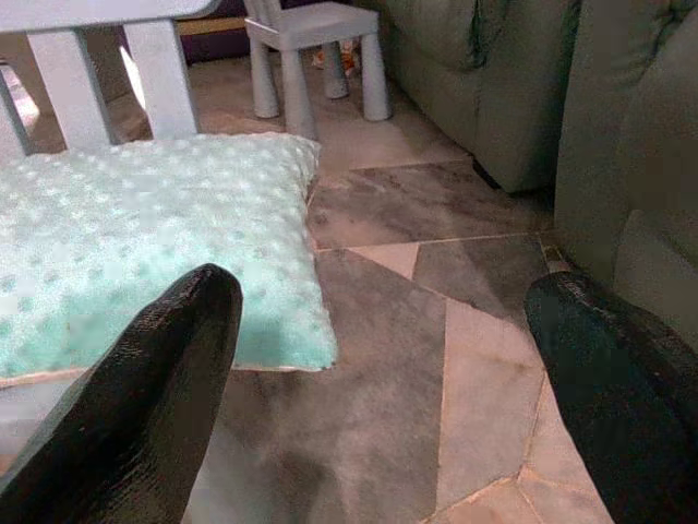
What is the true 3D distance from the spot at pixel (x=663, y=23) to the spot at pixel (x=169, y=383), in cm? 57.5 centimeters
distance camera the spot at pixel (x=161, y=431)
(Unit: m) 0.061 meters
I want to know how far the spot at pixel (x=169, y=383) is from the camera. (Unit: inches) 2.5 inches
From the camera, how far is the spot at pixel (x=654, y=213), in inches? 19.1 inches
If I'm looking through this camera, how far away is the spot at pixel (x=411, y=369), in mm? 659 millimeters
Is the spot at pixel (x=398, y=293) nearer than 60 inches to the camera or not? Yes
